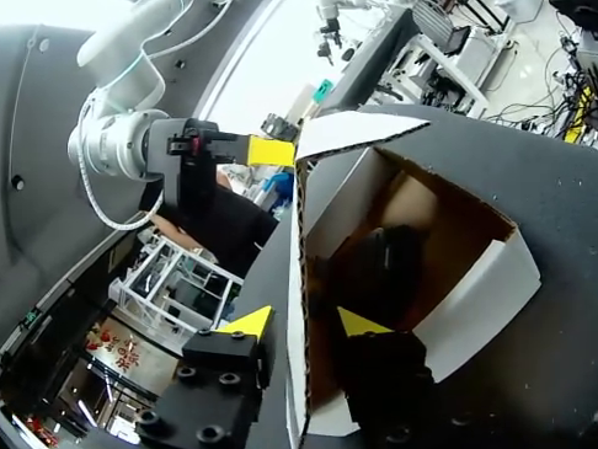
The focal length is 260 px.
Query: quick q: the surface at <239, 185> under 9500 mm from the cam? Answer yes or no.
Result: yes
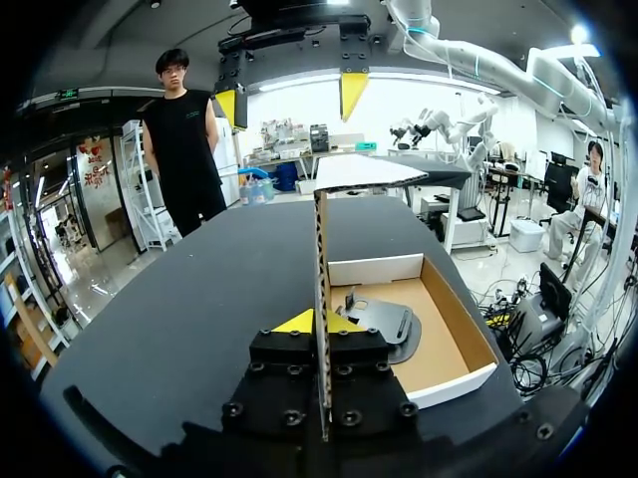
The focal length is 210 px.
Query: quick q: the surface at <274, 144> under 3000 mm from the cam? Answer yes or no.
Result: no
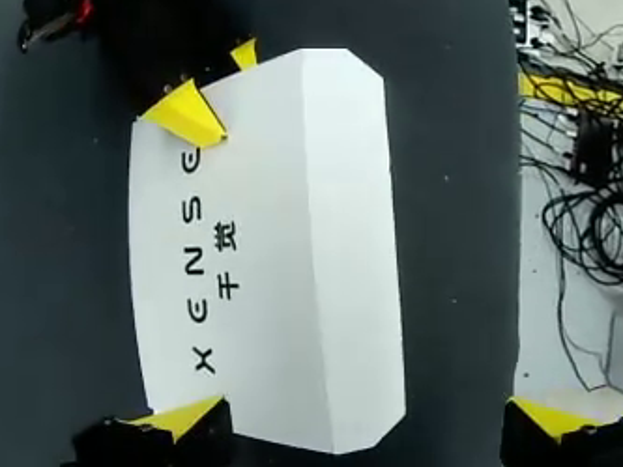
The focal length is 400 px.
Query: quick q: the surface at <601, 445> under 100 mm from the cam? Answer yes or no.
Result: yes
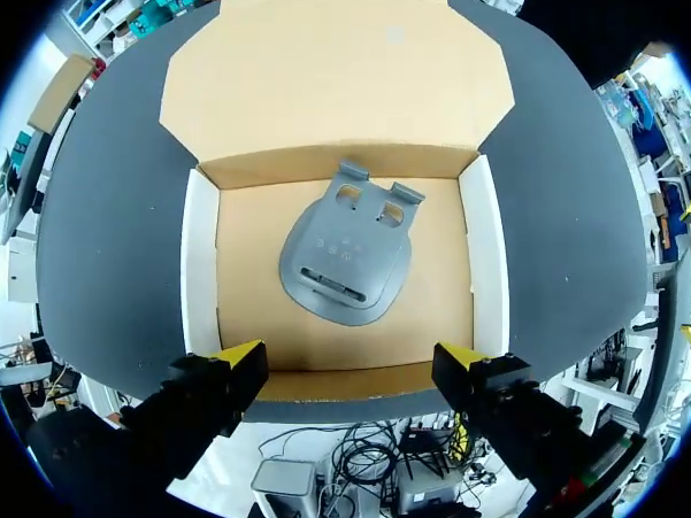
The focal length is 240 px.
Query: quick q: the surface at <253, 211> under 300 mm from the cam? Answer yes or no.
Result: yes
